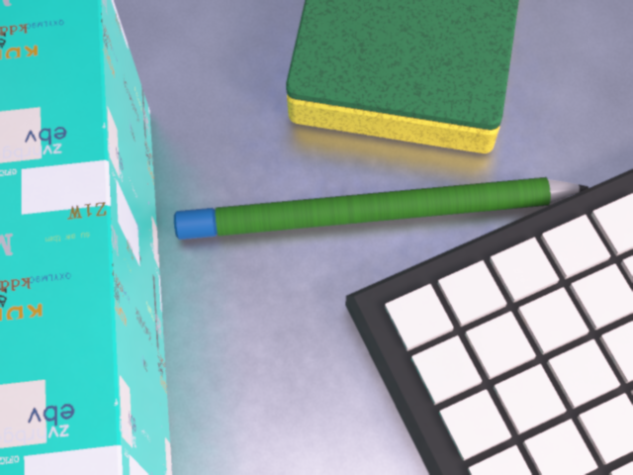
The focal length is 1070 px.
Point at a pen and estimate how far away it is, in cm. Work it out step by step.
Pixel: (371, 207)
Edges: (174, 225), (587, 187)
Size in pixels = √((587 − 174)² + (225 − 187)²) = 415 px
Physical size ≈ 14.2 cm
Distance = focal length × physical size / size in pixels = 1070 × 14.2 / 415 = 36.6 cm
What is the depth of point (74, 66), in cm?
29.1
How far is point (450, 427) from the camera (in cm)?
32.6
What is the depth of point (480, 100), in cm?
36.0
